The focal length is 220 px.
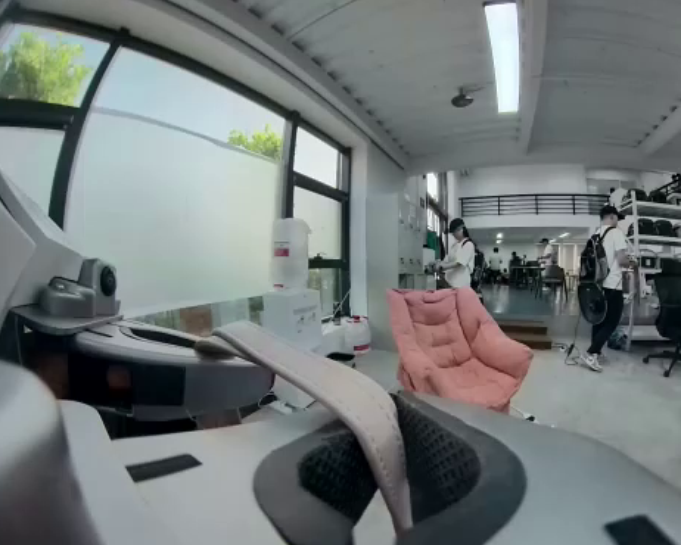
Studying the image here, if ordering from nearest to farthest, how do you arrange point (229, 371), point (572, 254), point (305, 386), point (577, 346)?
1. point (305, 386)
2. point (229, 371)
3. point (577, 346)
4. point (572, 254)

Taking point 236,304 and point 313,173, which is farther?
point 313,173

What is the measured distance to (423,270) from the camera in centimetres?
309.3

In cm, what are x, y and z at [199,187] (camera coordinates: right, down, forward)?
(-113.0, -65.8, 167.1)

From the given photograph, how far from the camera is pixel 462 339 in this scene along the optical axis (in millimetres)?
1237

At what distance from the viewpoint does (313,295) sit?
166.4 centimetres

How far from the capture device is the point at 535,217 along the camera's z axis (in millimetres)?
3688

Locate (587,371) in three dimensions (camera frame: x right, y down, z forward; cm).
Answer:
(231.1, 97.5, 120.6)

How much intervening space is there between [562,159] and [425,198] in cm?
271.8

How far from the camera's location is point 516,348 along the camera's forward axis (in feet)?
2.855

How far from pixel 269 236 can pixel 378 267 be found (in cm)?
124.8

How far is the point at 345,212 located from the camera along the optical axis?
2.839 m

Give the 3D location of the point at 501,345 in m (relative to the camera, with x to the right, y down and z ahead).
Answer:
(0.852, 0.398, 0.963)

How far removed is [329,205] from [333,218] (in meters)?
0.168

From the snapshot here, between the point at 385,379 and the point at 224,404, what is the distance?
2.024 metres

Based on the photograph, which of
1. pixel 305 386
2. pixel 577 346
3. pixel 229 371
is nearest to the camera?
pixel 305 386

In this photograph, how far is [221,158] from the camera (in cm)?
176.2

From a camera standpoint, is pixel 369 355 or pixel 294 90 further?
pixel 369 355

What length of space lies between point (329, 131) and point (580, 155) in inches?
137.87

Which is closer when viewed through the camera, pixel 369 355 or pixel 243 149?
pixel 243 149

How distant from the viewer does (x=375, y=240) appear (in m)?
2.644

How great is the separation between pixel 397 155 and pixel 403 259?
1782 millimetres

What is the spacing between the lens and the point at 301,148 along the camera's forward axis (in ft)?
7.653
